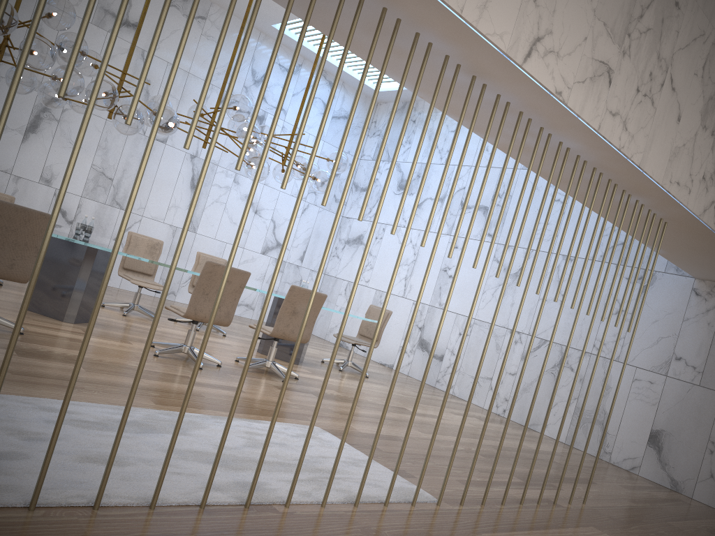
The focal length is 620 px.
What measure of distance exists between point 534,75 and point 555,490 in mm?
3628

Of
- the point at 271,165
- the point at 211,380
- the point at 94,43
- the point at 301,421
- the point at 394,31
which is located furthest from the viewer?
the point at 271,165

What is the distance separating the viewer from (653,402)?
757 centimetres

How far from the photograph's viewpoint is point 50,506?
7.73ft

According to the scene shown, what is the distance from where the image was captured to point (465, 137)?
10910mm

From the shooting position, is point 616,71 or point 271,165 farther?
point 271,165

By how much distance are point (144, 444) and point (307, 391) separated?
3091mm

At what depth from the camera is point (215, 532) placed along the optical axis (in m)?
2.57

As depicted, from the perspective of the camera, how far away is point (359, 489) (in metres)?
3.39

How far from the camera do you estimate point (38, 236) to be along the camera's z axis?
4.76m

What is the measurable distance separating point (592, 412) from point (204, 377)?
5214 mm

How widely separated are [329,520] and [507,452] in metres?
3.72

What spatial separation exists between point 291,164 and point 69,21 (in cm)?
369

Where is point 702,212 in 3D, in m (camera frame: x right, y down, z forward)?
(2.76, -0.45, 4.97)

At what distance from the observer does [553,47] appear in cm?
337

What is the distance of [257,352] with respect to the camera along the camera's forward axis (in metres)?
7.85

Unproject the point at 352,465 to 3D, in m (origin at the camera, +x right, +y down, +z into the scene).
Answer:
(-0.03, 1.31, 4.12)

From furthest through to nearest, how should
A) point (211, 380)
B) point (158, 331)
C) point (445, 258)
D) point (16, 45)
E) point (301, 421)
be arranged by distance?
point (445, 258) → point (16, 45) → point (158, 331) → point (211, 380) → point (301, 421)

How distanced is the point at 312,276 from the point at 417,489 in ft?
29.8

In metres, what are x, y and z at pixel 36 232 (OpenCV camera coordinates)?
(-2.46, -0.27, 4.75)

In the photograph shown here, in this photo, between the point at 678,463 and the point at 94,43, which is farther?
the point at 94,43

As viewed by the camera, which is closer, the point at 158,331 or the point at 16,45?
the point at 158,331

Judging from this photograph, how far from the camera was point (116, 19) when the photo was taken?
2187 mm
